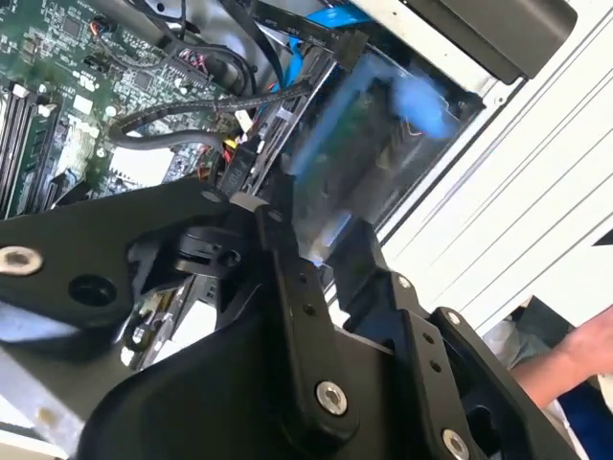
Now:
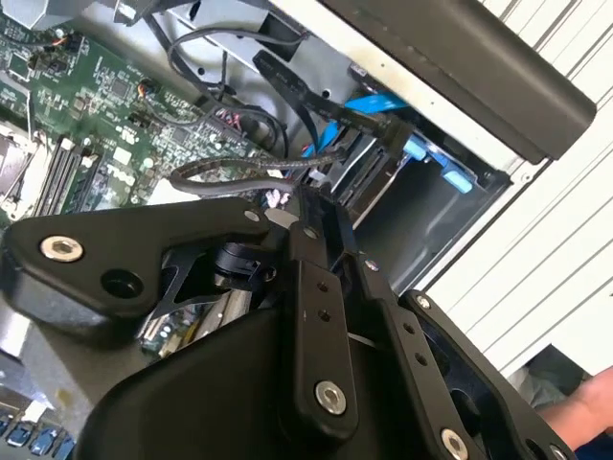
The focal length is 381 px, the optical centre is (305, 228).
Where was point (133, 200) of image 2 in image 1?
[99, 153]
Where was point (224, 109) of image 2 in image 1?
[187, 49]
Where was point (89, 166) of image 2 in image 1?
[47, 115]
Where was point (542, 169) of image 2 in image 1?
[516, 90]
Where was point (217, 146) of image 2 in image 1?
[183, 91]
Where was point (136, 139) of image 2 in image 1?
[96, 85]
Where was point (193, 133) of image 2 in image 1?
[157, 78]
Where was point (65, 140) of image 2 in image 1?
[17, 86]
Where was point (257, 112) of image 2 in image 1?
[221, 51]
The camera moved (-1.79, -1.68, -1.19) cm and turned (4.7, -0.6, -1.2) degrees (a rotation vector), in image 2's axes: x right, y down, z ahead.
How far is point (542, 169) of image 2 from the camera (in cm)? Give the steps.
Match in image 1: (516, 90)
Lens distortion: small
Without the rotation = (516, 90) rotated by (-4.7, 0.6, 1.2) degrees = (518, 128)
Disparity in y = 128 - 169 = -41 px
Pixels from centre = 128 - 228 = -100 px
Depth = (focal length * move down - pixels from centre * move ahead) / disparity = (381 * (-1.68) - (-100) * (-1.19)) / (-41) = (-640.08 - 119) / (-41) = -759.08 / (-41) = 18.5 cm
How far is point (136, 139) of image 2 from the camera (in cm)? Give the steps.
Match in image 1: (96, 85)
Lens distortion: small
Without the rotation = (96, 85) rotated by (-4.7, 0.6, 1.2) degrees = (109, 116)
Disparity in x = 109 - 136 = -27 px
Pixels from centre = 109 - 305 = -196 px
Depth = (focal length * move right - pixels from centre * move ahead) / disparity = (381 * (-1.79) - (-196) * (-1.19)) / (-27) = (-681.99 - 233.24) / (-27) = -915.23 / (-27) = 33.9 cm
